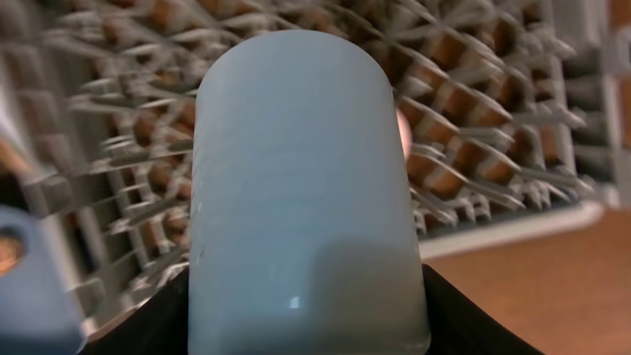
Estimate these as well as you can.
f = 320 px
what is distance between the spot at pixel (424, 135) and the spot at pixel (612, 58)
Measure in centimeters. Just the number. 15.3
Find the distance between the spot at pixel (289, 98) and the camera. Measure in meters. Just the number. 0.083
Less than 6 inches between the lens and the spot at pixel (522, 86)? nope
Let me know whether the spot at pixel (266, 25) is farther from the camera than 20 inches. nope
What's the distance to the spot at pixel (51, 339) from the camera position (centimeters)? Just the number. 38.3
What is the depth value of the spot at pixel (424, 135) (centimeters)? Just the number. 32.5
